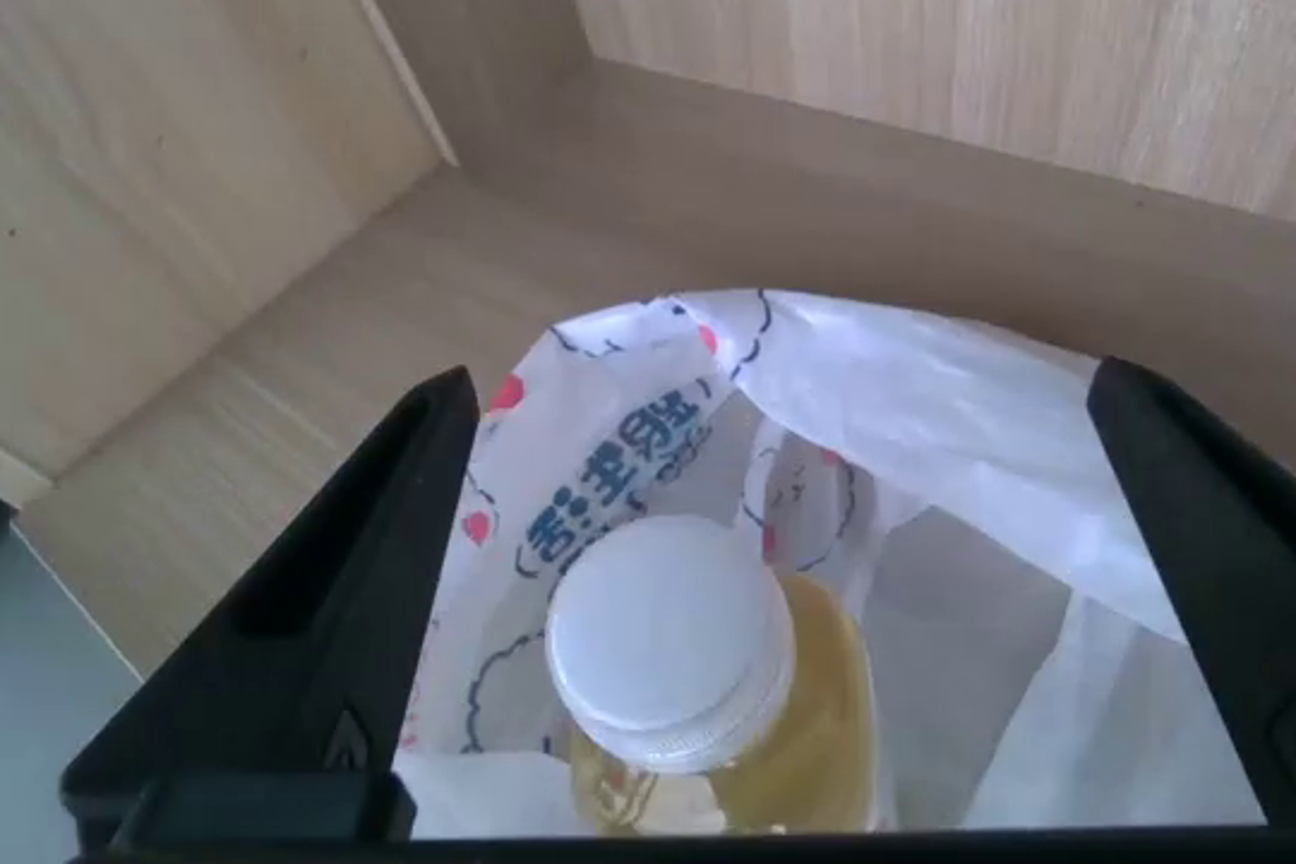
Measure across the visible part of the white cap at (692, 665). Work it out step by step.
Actual size: about 3.9 cm
Opposite edges: (582, 555), (760, 733)
Size in pixels = sqrt((760 - 582)^2 + (733 - 555)^2) = 252 px
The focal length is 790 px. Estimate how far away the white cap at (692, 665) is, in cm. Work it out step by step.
Depth = focal length * actual size / size in pixels = 790 * 3.9 / 252 = 12.2 cm
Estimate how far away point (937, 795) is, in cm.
25.0
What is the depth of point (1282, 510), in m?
0.084
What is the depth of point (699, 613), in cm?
11.7
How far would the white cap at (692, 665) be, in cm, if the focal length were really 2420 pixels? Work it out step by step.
Depth = focal length * actual size / size in pixels = 2420 * 3.9 / 252 = 37.5 cm
